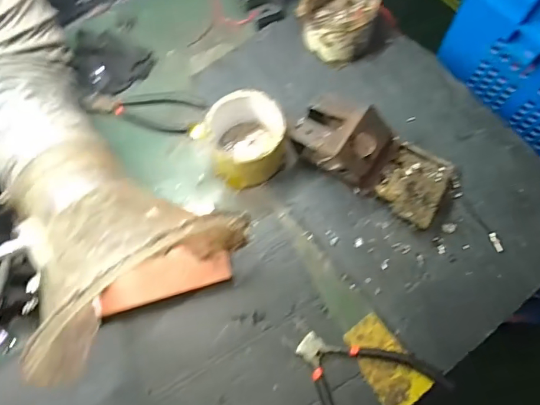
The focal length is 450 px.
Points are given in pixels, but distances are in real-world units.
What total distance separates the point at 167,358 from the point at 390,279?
24.6cm

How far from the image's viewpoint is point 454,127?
530 millimetres

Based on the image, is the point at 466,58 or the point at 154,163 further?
the point at 466,58

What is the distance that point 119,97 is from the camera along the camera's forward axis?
54.4 cm

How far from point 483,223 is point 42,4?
20.74 inches

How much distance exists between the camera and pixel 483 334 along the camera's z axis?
47.1 cm

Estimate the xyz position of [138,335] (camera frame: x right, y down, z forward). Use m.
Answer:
(-0.135, 0.136, 0.464)

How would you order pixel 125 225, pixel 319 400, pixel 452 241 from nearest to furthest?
pixel 125 225, pixel 319 400, pixel 452 241

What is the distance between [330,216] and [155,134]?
0.23 metres

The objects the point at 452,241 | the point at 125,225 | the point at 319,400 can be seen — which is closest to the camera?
the point at 125,225

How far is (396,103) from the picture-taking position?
0.55m

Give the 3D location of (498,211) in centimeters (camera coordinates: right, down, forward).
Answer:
(25.1, 1.0, 49.8)

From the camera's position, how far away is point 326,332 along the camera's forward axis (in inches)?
18.24

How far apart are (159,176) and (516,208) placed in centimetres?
40.3

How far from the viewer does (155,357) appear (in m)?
0.46

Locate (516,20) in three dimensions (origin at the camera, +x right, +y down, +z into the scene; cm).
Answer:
(26.5, -19.5, 48.3)

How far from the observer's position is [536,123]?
566 millimetres

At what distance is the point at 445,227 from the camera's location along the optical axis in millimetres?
503

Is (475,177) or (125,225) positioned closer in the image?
(125,225)

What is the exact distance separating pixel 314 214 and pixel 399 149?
0.12 m

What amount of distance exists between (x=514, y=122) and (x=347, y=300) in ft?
1.11

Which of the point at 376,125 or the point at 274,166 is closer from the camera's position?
the point at 376,125

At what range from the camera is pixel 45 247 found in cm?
38.0
